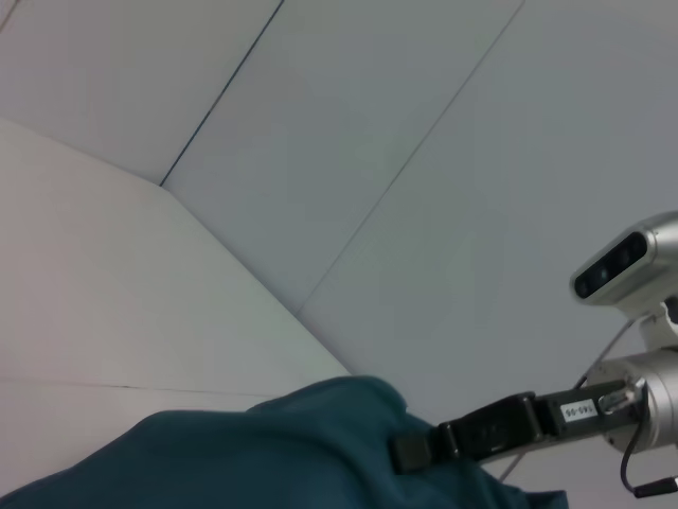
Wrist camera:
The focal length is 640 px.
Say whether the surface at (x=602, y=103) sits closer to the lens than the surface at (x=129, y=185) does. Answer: yes
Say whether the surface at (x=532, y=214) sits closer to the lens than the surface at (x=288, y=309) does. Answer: yes
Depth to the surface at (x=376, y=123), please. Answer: roughly 98.0 centimeters
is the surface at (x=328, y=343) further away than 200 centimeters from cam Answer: no
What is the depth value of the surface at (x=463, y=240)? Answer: roughly 88.3 centimeters
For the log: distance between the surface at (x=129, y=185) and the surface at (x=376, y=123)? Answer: roughly 40.2 centimeters
